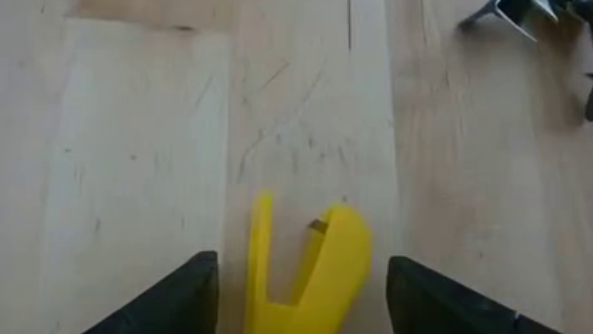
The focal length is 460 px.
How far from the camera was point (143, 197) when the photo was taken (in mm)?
118

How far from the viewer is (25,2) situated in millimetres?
129

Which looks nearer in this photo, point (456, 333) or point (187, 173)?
point (456, 333)

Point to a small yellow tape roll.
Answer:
(300, 307)

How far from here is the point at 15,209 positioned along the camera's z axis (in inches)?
4.38

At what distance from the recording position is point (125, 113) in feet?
0.405

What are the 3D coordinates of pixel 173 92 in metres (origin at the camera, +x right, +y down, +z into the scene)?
(-0.034, -0.021, 0.128)

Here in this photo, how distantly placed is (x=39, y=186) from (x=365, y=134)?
0.090 meters

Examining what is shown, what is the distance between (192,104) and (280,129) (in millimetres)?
25

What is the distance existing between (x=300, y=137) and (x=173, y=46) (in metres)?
0.045

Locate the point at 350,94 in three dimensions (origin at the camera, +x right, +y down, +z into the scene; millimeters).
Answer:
(16, -21, 140)

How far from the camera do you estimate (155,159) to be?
12.1 centimetres

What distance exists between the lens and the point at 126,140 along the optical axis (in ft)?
0.398

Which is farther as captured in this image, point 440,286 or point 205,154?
point 205,154

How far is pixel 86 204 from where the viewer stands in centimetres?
11.4

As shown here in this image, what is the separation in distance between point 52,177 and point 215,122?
4.5 cm

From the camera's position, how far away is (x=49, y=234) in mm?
111
